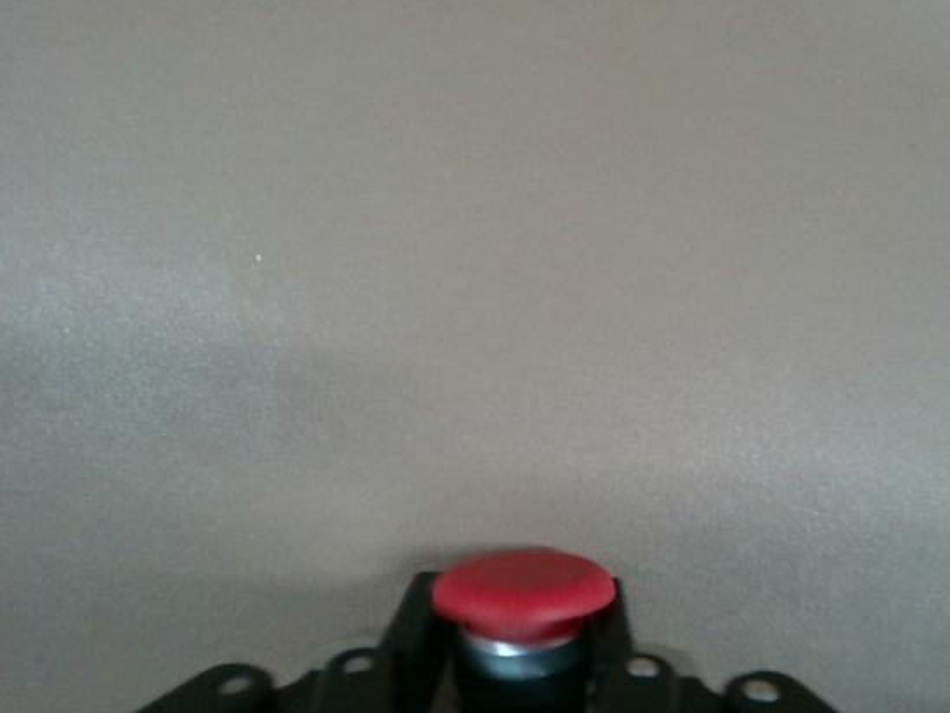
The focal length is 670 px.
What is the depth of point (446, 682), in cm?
15.0
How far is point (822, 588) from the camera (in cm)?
16.8
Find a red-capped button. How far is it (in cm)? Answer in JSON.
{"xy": [533, 595], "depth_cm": 13.2}
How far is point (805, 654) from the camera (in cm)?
16.6
